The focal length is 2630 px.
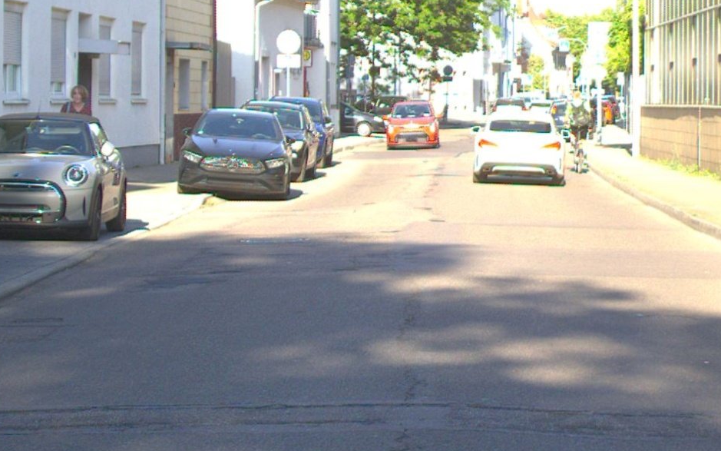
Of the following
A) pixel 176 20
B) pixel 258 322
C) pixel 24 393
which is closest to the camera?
pixel 24 393

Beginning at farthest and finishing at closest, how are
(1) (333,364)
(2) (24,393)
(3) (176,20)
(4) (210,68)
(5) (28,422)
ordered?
(4) (210,68)
(3) (176,20)
(1) (333,364)
(2) (24,393)
(5) (28,422)

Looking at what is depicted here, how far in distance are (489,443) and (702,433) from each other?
1.24m

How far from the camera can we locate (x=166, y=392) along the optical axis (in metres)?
14.0

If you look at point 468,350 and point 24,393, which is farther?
point 468,350

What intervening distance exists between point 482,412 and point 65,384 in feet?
8.93

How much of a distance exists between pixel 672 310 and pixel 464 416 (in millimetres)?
7436

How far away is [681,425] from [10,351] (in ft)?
18.1

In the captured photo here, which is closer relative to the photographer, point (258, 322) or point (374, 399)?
point (374, 399)

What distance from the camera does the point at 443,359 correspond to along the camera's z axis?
15701 mm

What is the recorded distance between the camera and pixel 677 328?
1835 cm

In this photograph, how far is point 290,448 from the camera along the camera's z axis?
38.4ft

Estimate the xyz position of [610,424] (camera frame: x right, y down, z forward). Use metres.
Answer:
(1.20, 0.95, 12.63)

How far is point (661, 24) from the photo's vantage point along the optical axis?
66.8 meters

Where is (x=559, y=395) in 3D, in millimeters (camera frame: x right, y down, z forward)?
(1059, 897, 14029)

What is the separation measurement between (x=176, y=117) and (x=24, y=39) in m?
15.4

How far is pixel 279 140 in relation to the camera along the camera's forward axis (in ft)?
141

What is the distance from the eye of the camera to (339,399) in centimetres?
1352

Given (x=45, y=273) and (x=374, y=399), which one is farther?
(x=45, y=273)

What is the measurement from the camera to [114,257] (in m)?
27.5

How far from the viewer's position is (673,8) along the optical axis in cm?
6598

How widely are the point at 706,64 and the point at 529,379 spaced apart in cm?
4337

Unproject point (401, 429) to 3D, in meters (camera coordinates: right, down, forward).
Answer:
(0.19, 0.93, 12.16)
